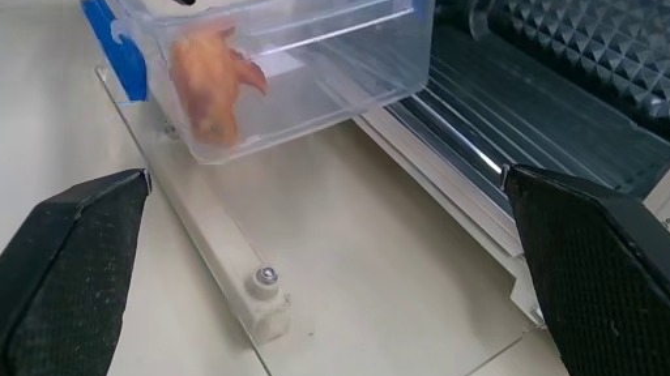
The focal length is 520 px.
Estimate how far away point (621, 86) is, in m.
0.382
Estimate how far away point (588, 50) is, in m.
0.399
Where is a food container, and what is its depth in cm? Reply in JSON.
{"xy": [306, 31], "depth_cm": 20.8}
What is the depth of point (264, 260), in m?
0.248
